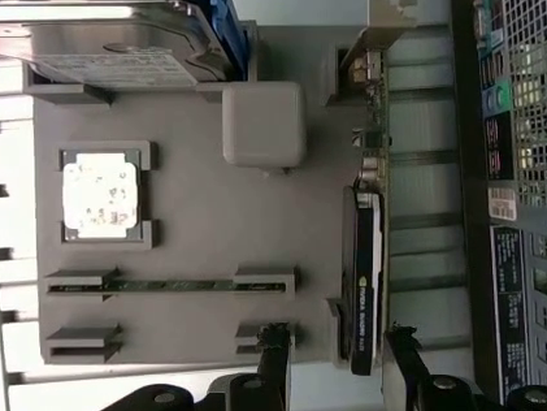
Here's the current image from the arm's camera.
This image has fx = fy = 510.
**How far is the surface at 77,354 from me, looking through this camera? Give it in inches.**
Approximately 11.9 inches.

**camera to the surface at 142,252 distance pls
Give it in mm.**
I'd say 321 millimetres.

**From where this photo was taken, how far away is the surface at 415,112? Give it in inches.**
About 12.4 inches.

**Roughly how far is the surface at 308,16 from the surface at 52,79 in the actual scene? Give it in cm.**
That's roughly 15.3 centimetres.

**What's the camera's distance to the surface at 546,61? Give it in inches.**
Roughly 8.5 inches from the viewpoint.

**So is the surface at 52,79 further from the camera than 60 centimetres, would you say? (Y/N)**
N

